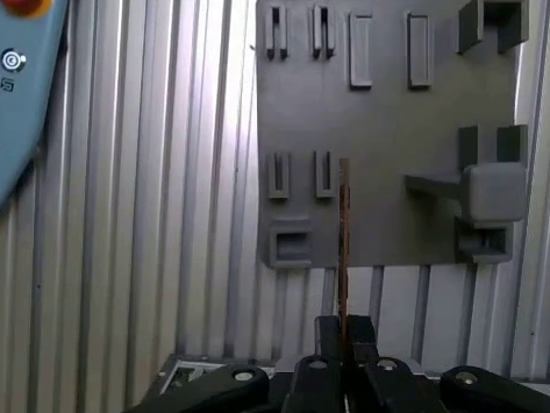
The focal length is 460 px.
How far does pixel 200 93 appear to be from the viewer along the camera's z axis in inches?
14.36

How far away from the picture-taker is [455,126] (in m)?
0.36

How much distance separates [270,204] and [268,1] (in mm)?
157

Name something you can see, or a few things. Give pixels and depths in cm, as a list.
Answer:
- tray (397, 82): 35.3 cm

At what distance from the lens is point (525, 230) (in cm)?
37.0

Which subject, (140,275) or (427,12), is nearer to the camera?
(427,12)

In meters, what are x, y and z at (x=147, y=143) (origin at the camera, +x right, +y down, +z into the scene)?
(-0.102, -0.050, 0.372)

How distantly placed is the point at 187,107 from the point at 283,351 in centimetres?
21.4

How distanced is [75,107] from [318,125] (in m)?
0.19

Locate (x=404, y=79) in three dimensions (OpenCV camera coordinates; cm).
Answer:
(10.2, -10.0, 35.3)

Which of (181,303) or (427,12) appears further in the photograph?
(181,303)

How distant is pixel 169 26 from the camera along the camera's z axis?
36.0cm

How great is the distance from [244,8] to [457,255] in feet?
0.86

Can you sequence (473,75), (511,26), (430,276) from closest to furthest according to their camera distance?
(511,26)
(473,75)
(430,276)

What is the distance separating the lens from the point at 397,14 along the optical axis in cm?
34.8

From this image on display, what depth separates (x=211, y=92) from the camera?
36.5cm

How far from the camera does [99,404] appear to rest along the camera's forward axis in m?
0.39

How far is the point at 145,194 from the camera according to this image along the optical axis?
374 mm
